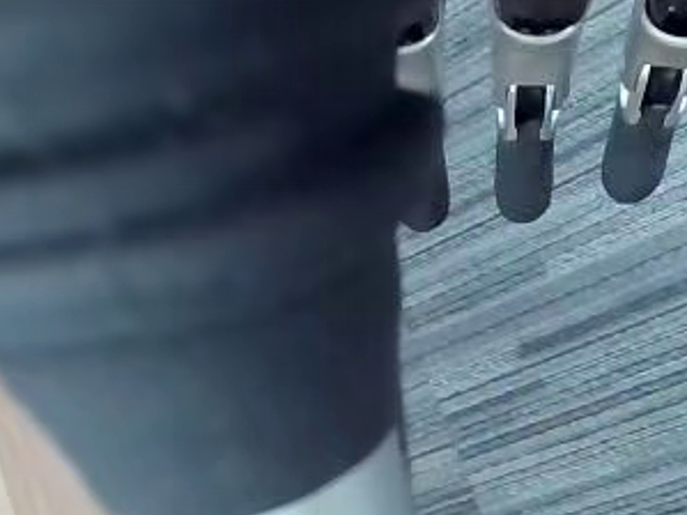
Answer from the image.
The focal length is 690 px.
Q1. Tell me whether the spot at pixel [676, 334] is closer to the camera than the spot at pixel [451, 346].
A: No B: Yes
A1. B: Yes

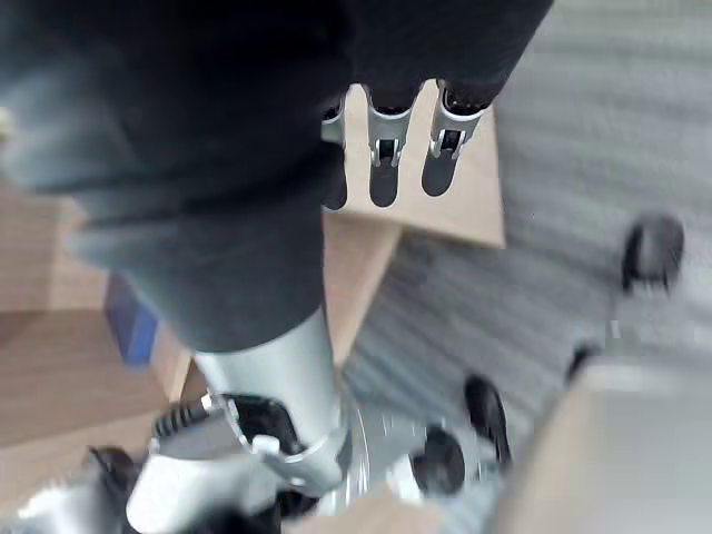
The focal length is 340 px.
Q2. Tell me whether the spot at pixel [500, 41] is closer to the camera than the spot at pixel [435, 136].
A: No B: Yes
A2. B: Yes

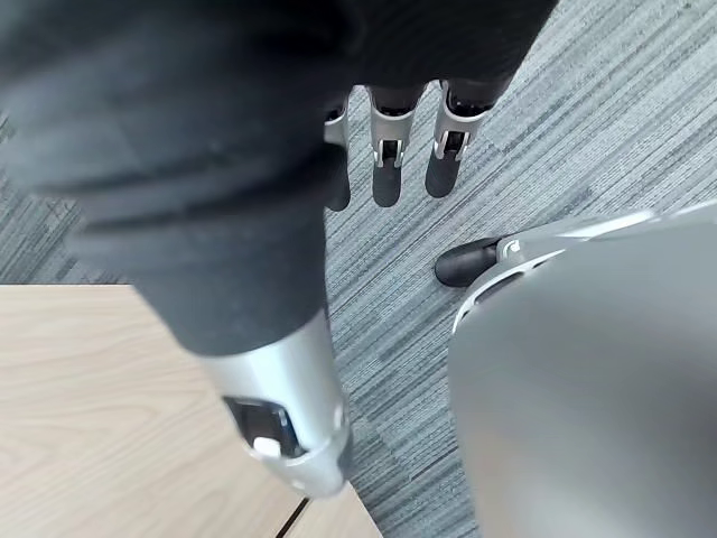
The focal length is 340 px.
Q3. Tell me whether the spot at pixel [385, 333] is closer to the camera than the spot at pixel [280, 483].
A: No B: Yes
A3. A: No

